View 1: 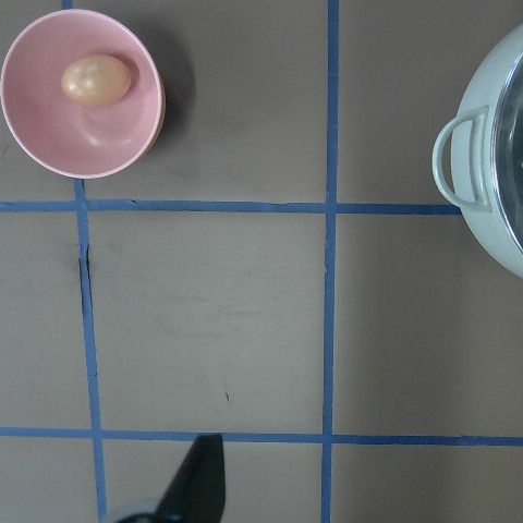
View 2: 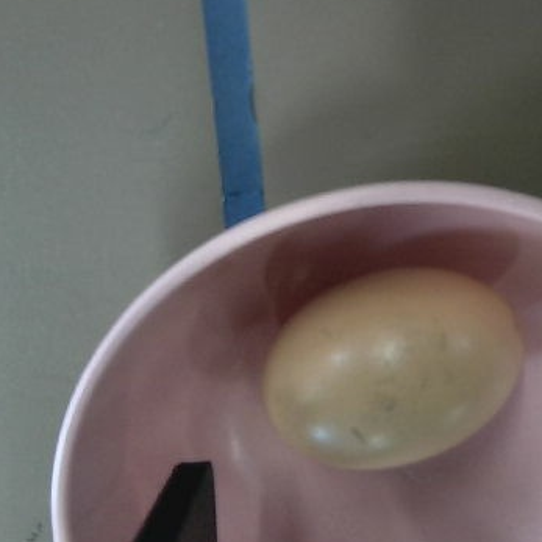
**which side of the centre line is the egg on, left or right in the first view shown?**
Left.

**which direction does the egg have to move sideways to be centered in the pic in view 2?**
Left.

